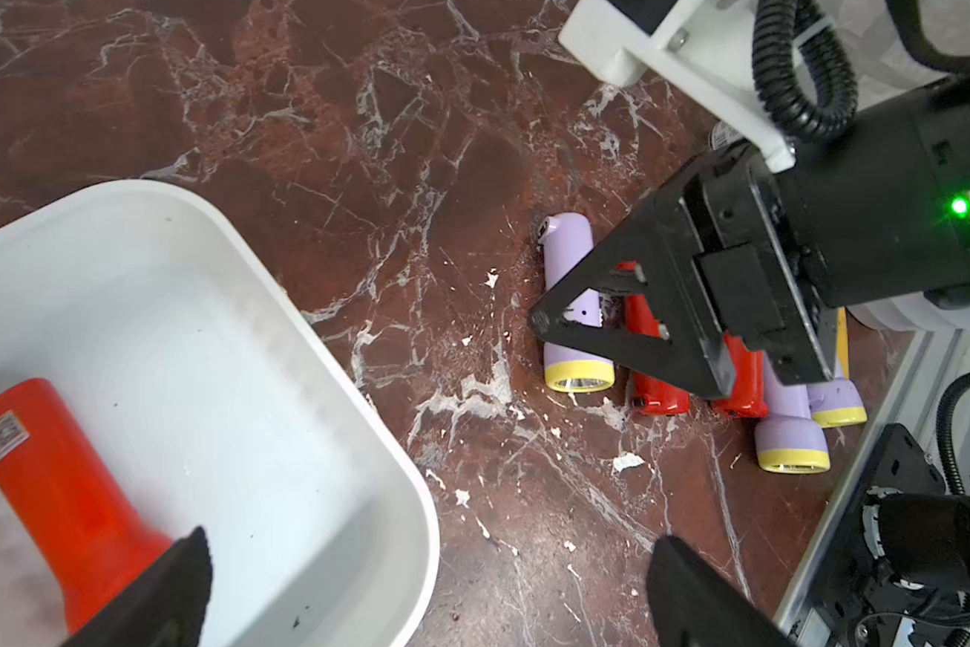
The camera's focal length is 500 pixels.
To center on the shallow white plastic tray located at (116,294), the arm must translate left.
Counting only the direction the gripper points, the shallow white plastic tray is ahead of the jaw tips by 186mm.
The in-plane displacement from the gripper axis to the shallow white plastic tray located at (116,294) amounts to 176mm to the left and 48mm down.
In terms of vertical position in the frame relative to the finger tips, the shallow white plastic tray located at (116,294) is further up.
